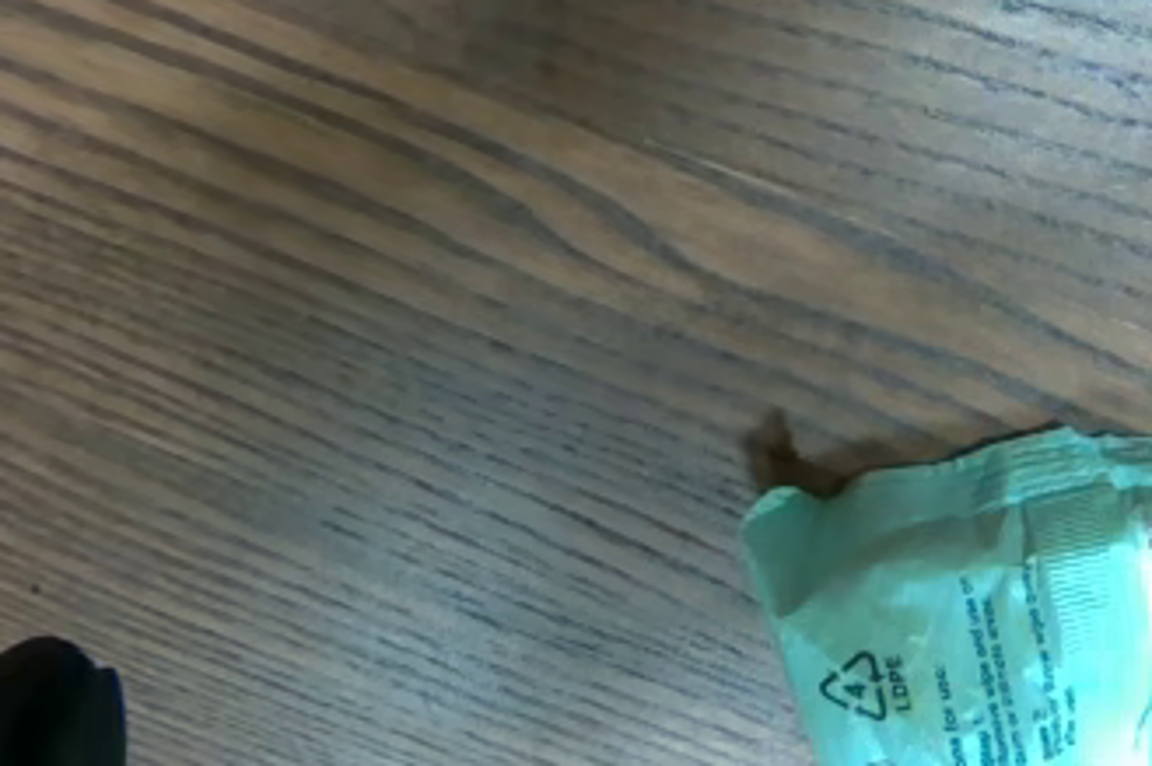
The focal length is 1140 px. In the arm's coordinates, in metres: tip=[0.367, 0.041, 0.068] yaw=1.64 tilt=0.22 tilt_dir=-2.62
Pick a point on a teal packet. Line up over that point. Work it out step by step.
Teal packet: pixel (1031, 596)
Where the gripper would land: (690, 408)
Error right in the picture ~ 0.045 m
Error up in the picture ~ -0.016 m
Picture right, in the arm's axes = (cos(yaw), sin(yaw)) = (cos(1.64), sin(1.64)) = (-0.069, 0.998)
Picture up, in the arm's axes = (-sin(yaw), cos(yaw)) = (-0.998, -0.069)
Move = error right * picture right + error up * picture up = 0.045 * (-0.069, 0.998) + (-0.016) * (-0.998, -0.069) = (0.013, 0.046) m
New position = tip + move = (0.367, 0.041) + (0.013, 0.046) = (0.380, 0.087) m
Length of the move = sqrt(0.013**2 + 0.046**2) = 0.048 m
Lined up to begin with (within 0.02 m)? 0.048 >= 0.02, so no
